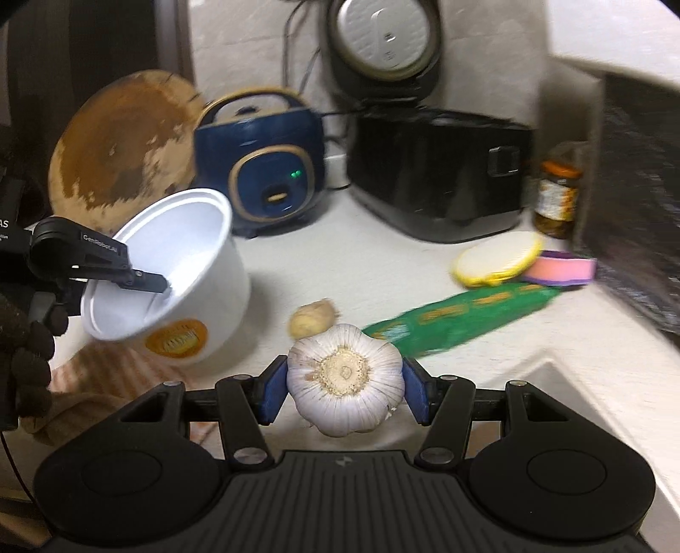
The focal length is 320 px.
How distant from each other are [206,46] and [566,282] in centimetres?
71.4

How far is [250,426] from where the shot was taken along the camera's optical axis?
0.066 metres

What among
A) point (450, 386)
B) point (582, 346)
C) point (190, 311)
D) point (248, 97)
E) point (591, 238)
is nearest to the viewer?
point (450, 386)

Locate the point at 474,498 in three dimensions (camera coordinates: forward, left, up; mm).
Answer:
(45, -23, -38)

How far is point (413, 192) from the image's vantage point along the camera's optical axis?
1.272 feet

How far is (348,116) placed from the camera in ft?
1.649

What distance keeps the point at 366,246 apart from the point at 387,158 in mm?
125

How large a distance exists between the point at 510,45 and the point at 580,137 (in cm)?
22.4

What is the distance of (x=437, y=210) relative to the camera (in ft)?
1.263

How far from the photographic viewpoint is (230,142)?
37.0 cm

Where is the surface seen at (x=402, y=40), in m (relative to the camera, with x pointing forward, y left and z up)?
(0.474, -0.111, 0.487)

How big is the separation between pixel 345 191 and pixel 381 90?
0.222 meters

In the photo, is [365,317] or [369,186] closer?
[365,317]

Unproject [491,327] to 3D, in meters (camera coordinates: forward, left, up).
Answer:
(0.270, -0.135, -0.036)

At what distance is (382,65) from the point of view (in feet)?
1.628

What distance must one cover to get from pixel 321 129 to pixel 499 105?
0.369m

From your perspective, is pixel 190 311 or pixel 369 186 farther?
pixel 369 186

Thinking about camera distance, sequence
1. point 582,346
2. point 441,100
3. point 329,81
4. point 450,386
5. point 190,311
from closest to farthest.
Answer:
point 450,386 → point 190,311 → point 582,346 → point 329,81 → point 441,100

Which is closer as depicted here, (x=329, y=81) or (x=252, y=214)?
(x=252, y=214)

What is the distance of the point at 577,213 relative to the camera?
15.34 inches

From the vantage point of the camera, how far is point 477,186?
36.1cm

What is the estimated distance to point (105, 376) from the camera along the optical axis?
9.39 inches
